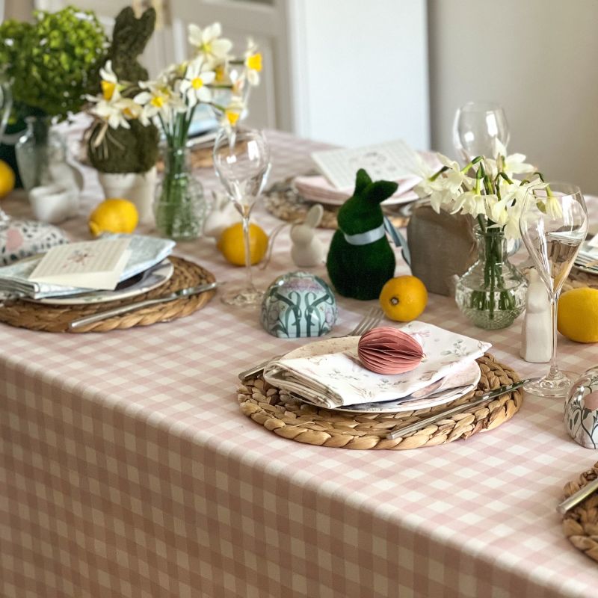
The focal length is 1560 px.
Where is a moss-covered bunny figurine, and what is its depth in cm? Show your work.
Pixel: (129, 70)
Edges: (122, 172), (132, 9)
Span in the image = √((132 - 122)² + (172 - 9)²) = 163 px
True span ≈ 26.6 cm
Distance from the camera = focal length × true span / span in the image = 1560 × 26.6 / 163 = 254.6 cm
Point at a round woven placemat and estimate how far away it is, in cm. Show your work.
Pixel: (379, 425)
Edges: (249, 416), (518, 410)
Span in the image = √((518 - 249)² + (416 - 410)²) = 269 px
True span ≈ 31.1 cm
Distance from the camera = focal length × true span / span in the image = 1560 × 31.1 / 269 = 180.4 cm
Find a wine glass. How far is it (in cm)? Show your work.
Pixel: (554, 257)
Edges: (551, 396), (555, 182)
Span in the image = √((555 - 551)² + (396 - 182)²) = 214 px
True span ≈ 24.8 cm
Distance from the camera = focal length × true span / span in the image = 1560 × 24.8 / 214 = 180.8 cm
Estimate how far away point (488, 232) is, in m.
2.003
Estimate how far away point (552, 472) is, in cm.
170.2
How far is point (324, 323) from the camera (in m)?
2.066
